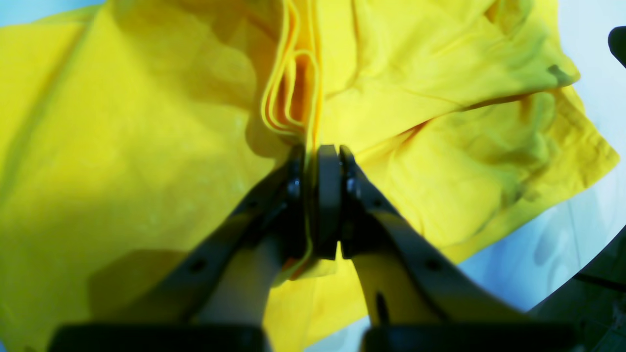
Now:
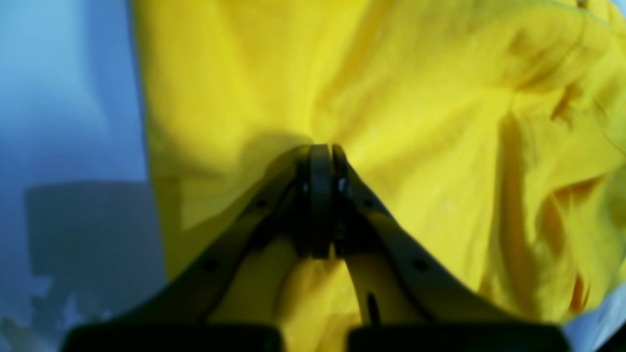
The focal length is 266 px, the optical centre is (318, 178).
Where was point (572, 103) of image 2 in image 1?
[361, 73]
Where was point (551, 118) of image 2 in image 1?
[348, 89]
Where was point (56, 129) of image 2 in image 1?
out of view
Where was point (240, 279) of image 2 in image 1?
on the gripper
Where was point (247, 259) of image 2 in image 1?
on the gripper
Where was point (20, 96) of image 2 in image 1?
out of view
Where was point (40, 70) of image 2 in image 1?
out of view
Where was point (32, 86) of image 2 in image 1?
out of view
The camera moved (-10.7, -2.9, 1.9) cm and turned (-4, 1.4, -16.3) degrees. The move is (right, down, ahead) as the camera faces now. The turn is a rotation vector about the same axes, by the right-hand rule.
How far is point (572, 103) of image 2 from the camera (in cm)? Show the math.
Same point in image 1: (361, 73)
Lens distortion: small
With the camera's turn undone = (361, 73) rotated by (4, -1.4, 16.3) degrees = (387, 68)
Disparity in x = 387 - 572 = -185 px
Pixels from centre = 387 - 318 = 69 px
Depth = (focal length × move right - pixels from centre × move ahead) / disparity = (266 × (-10.7) - 69 × 1.9) / (-185) = (-2846.2 - 131.1) / (-185) = -2977.3 / (-185) = 16.1 cm
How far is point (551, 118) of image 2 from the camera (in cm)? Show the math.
Same point in image 1: (348, 89)
Lens distortion: small
With the camera's turn undone = (348, 89) rotated by (4, -1.4, 16.3) degrees = (369, 80)
Disparity in x = 369 - 551 = -182 px
Pixels from centre = 369 - 318 = 51 px
Depth = (focal length × move right - pixels from centre × move ahead) / disparity = (266 × (-10.7) - 51 × 1.9) / (-182) = (-2846.2 - 96.9) / (-182) = -2943.1 / (-182) = 16.2 cm
